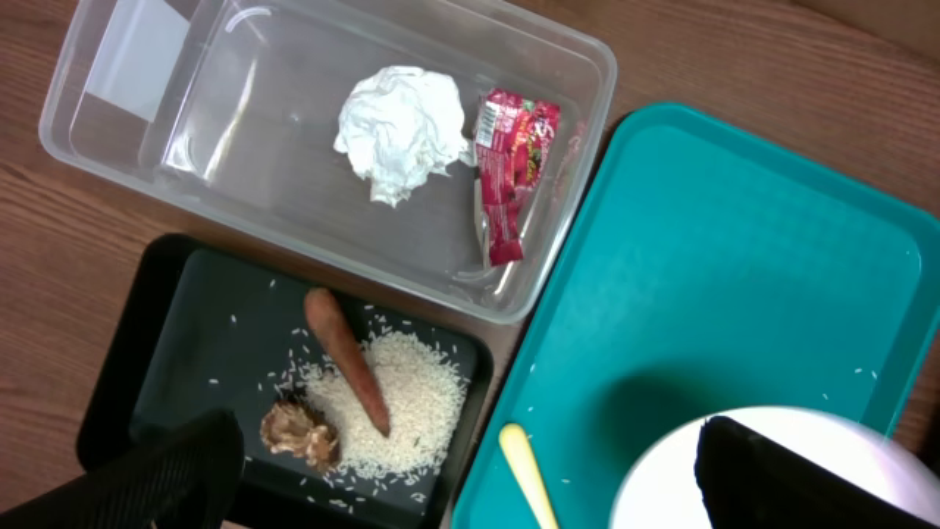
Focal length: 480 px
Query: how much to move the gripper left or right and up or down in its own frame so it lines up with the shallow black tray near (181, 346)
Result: 0.234 m to the left / 0.153 m down
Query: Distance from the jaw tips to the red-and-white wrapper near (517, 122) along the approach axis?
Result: 0.305 m
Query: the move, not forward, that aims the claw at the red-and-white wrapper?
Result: 0.035 m to the right / 0.010 m up
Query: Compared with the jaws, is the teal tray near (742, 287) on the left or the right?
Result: right
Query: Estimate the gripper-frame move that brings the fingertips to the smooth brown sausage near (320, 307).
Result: 0.114 m to the left / 0.114 m down / 0.237 m forward
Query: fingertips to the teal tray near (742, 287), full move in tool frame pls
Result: 0.226 m to the right / 0.118 m down / 0.279 m forward
